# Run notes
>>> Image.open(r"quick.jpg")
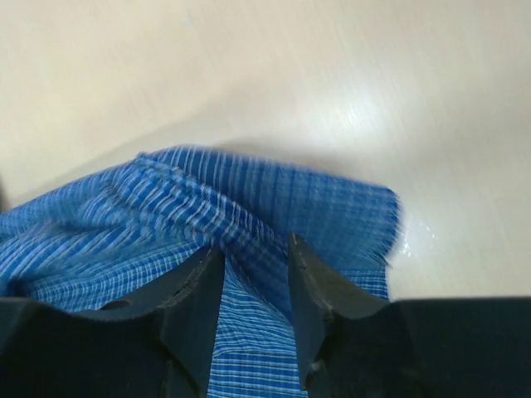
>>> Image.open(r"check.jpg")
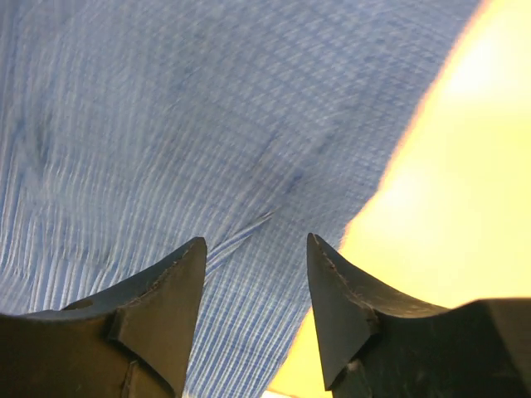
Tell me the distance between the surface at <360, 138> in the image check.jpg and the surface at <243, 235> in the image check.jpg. 9.8 centimeters
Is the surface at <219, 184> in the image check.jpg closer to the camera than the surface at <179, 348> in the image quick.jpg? nope
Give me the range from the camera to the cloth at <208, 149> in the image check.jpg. 19.9 centimeters
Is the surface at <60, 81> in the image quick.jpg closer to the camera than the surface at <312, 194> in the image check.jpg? nope
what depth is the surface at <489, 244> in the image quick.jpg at 23.5 centimeters
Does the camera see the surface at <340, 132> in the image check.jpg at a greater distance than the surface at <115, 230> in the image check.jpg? nope
